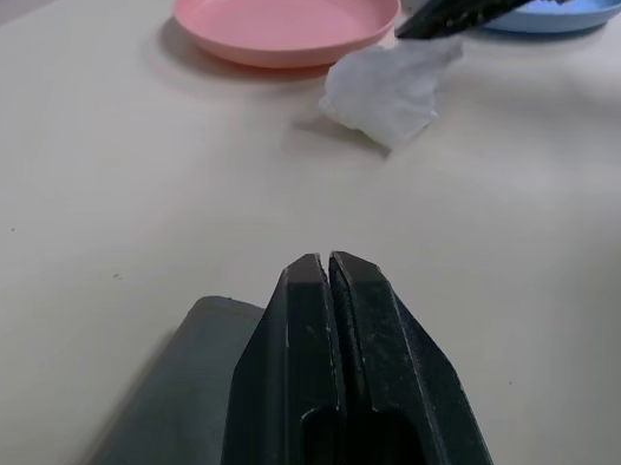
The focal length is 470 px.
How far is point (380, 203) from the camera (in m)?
0.26
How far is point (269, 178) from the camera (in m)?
0.28
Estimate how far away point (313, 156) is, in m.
0.29
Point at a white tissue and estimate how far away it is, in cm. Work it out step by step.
Position in the image: (379, 89)
Opposite edges: (341, 59), (434, 98)
Span in the image = sqrt((434 - 341)^2 + (98 - 59)^2) = 101 px
Real span ≈ 6.0 cm
Distance from the camera = focal length * real span / span in the image = 470 * 6.0 / 101 = 27.9 cm
